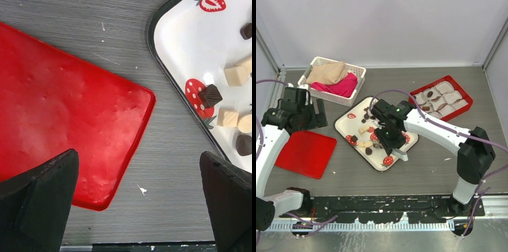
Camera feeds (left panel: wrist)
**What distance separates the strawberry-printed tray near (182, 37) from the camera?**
Approximately 30.8 centimetres.

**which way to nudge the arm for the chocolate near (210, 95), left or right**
Right.

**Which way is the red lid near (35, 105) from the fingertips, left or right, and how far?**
Left by 14.1 centimetres.

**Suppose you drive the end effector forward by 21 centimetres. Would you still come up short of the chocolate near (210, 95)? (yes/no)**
No.

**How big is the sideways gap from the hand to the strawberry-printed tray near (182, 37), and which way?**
Right by 5.7 centimetres.

